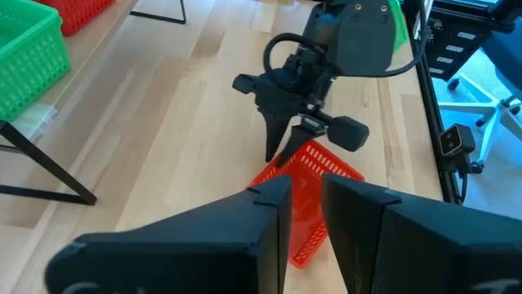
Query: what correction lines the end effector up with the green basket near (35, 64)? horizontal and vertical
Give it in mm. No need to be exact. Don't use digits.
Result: two hundred thirty-two millimetres left / thirty-six millimetres up
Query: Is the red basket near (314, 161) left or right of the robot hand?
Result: right
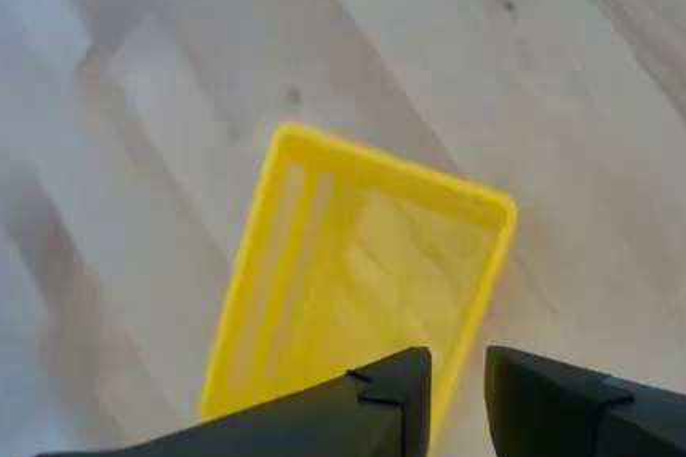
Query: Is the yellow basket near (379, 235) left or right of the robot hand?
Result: left
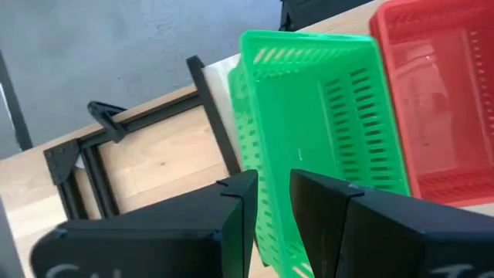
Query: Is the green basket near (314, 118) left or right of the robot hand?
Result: right
